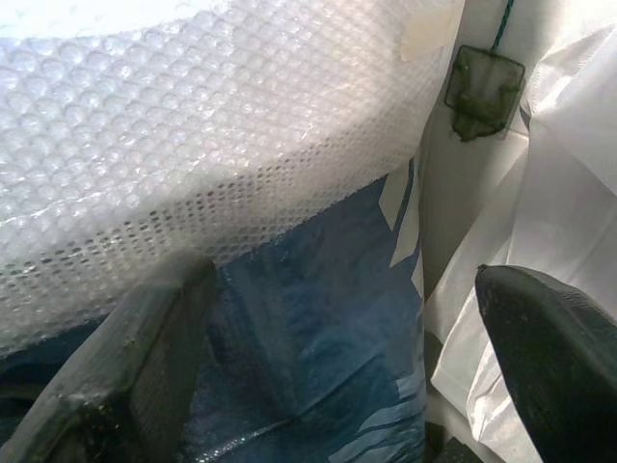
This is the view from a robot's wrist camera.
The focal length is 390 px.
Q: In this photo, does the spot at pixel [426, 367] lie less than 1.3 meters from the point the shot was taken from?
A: yes
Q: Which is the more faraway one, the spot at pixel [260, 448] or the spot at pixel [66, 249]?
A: the spot at pixel [260, 448]
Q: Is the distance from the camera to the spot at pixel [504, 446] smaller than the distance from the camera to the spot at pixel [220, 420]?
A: no
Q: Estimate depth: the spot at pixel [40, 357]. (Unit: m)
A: 0.241 meters
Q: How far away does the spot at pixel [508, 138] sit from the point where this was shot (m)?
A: 0.461 meters
